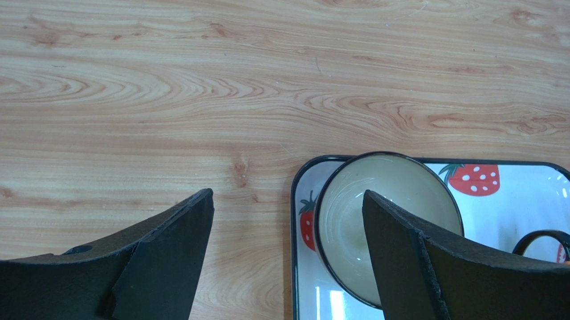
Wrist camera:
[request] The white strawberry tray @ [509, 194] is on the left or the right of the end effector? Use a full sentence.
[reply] In this image, the white strawberry tray @ [509, 194] sits on the gripper's right.
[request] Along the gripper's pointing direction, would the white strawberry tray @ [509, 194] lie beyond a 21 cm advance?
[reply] no
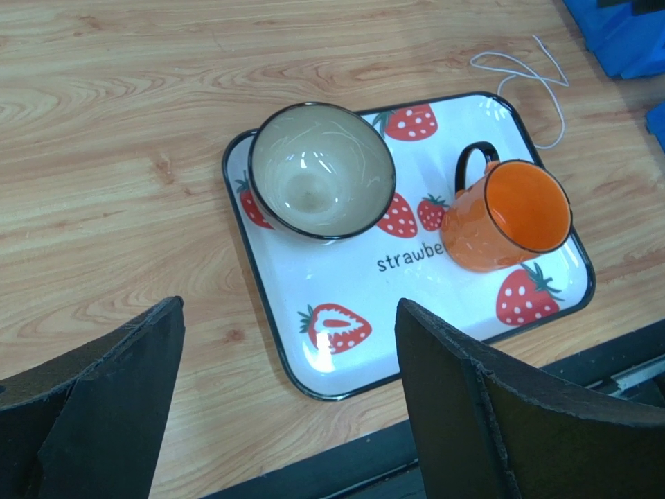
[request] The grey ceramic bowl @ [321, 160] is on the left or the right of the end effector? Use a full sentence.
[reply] In this image, the grey ceramic bowl @ [321, 160] sits on the gripper's right.
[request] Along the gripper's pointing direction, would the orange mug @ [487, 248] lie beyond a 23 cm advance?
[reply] no
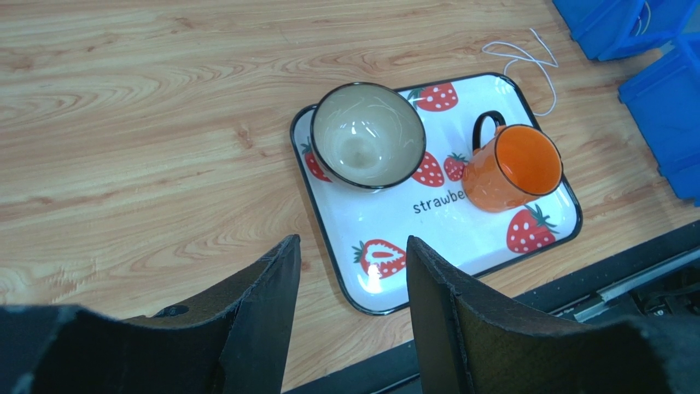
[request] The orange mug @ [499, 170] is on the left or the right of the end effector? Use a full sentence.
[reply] In this image, the orange mug @ [499, 170] sits on the gripper's right.
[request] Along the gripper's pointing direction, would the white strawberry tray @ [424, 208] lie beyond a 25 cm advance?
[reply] no
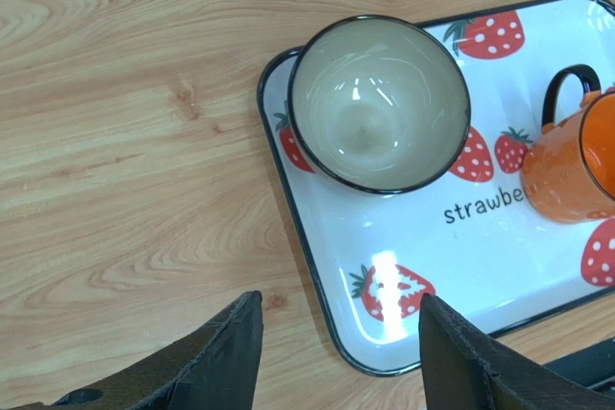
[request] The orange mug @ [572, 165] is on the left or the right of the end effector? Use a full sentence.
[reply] In this image, the orange mug @ [572, 165] sits on the gripper's right.
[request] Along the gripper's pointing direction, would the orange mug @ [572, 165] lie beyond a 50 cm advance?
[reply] no
